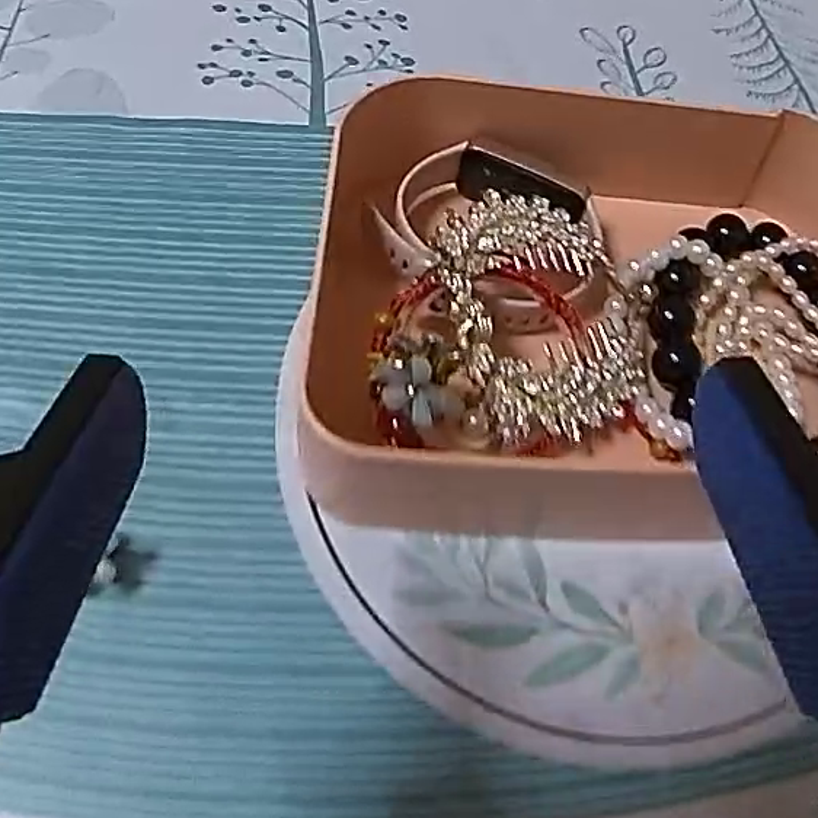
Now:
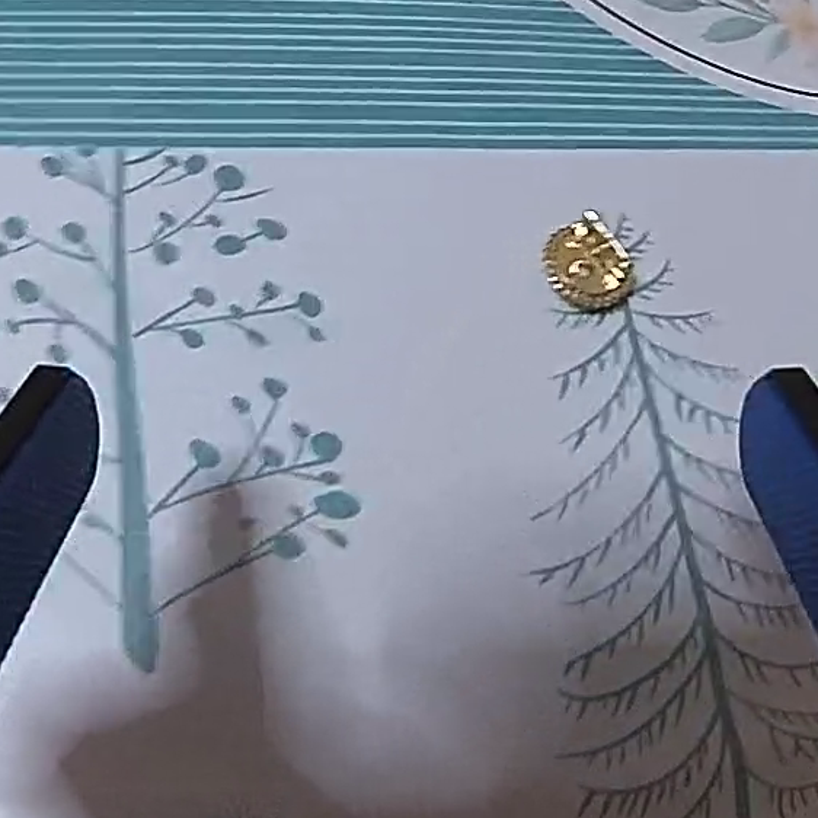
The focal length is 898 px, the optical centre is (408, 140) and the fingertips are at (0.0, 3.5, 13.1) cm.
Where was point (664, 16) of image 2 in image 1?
[483, 658]
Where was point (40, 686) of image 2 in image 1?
out of view
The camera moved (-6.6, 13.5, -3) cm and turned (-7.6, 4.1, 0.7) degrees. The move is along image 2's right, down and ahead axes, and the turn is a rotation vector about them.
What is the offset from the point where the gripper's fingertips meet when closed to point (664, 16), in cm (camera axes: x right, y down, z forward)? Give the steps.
Same point in image 1: (483, 658)
Lens distortion: too large to triangulate
Estimated depth ≈ 24.0 cm
Right of the camera ≈ 7.1 cm
Down from the camera ≈ -3.4 cm
Offset = (right, down, depth) - fingertips = (7.1, -3.4, 24.0) - (0.0, 3.5, 13.1) = (7.1, -6.9, 10.9) cm
If I closed now, would that point be between the fingertips? no
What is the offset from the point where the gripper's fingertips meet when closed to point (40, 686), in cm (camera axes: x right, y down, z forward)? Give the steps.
Same point in image 1: out of view, so can't triangulate
Estimated depth ≈ 11.8 cm
Right of the camera ≈ -6.0 cm
Down from the camera ≈ 8.9 cm
Offset = (right, down, depth) - fingertips = (-6.0, 8.9, 11.8) - (0.0, 3.5, 13.1) = (-6.0, 5.4, -1.3) cm
If I closed now, would that point be between the fingertips? no
